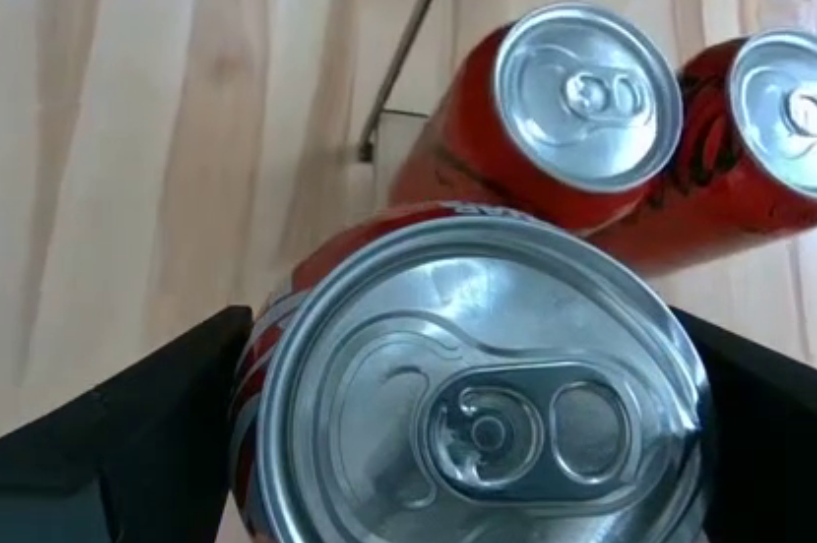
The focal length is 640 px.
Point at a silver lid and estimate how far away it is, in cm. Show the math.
Position in the image: (589, 101)
Opposite edges: (522, 18), (653, 175)
Span in pixels = √((653 - 522)² + (175 - 18)²) = 204 px
Real span ≈ 5.4 cm
Distance from the camera = focal length · real span / span in pixels = 640 · 5.4 / 204 = 16.9 cm
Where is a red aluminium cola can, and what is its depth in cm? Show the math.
Position in the image: (550, 136)
Opposite edges: (453, 79), (644, 193)
Span in pixels = √((644 - 453)² + (193 - 79)²) = 222 px
Real span ≈ 5.9 cm
Distance from the camera = focal length · real span / span in pixels = 640 · 5.9 / 222 = 17.0 cm
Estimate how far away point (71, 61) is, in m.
0.311
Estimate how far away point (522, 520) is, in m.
0.083
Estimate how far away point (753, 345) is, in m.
0.089
